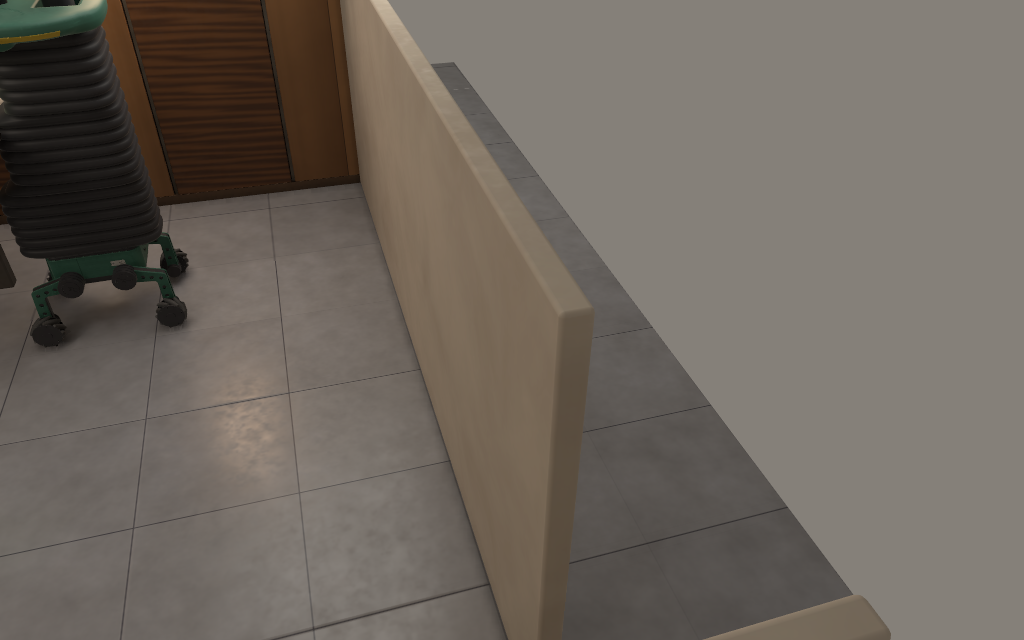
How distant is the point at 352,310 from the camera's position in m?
3.26

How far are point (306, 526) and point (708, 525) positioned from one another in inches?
49.49

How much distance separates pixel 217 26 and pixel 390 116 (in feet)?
5.04

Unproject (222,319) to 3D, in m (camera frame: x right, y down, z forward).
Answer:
(-1.226, -0.002, 3.189)

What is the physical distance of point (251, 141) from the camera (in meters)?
3.92

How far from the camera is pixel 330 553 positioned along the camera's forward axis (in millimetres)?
2262

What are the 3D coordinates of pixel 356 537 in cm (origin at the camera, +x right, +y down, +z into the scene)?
(-47.7, 66.7, 231.0)

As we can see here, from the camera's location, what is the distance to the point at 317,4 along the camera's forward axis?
3.64m

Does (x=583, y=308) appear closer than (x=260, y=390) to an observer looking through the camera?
Yes

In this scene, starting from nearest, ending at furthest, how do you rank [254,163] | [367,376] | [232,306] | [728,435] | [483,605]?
[483,605]
[728,435]
[367,376]
[232,306]
[254,163]

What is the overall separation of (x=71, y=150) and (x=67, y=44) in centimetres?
38.6

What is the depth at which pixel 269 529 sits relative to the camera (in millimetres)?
2328

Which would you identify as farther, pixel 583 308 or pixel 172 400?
pixel 172 400

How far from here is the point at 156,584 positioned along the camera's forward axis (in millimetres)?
2168

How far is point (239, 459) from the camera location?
255.7 centimetres

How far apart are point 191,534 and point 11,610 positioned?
0.49 meters

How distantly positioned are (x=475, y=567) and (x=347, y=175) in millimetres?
2617

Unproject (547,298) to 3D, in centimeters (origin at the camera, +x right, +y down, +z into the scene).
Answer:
(5.6, -3.4, 118.7)

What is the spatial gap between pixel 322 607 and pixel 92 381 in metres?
1.42

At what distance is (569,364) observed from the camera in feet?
3.94

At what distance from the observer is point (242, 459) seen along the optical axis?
2.56 metres

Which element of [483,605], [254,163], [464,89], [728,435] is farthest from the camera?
[464,89]

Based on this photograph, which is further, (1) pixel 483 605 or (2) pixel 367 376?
(2) pixel 367 376
